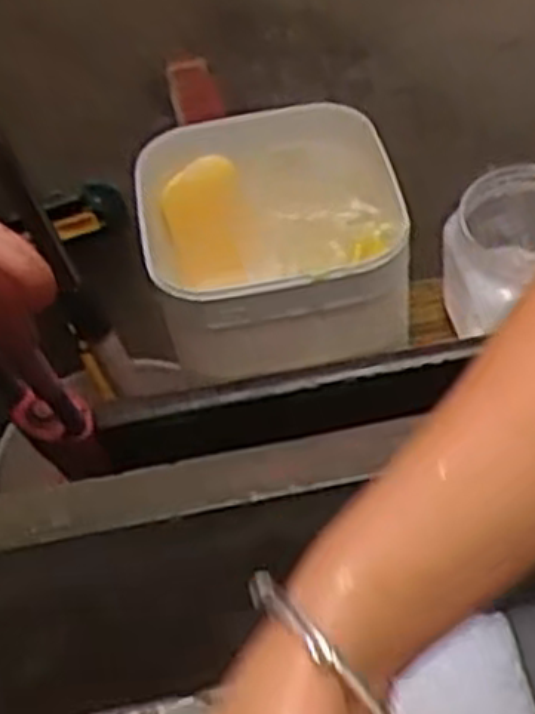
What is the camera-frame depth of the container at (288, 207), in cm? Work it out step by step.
Opposite edges: (137, 226), (410, 226)
Physical size parallel to the image plane ≈ 17.3 cm
Apparent size = 410 − 137 = 273 px
Focal length ≈ 1100 px
Distance = focal length × physical size ÷ apparent size = 1100 × 17.3 ÷ 273 = 69.7 cm
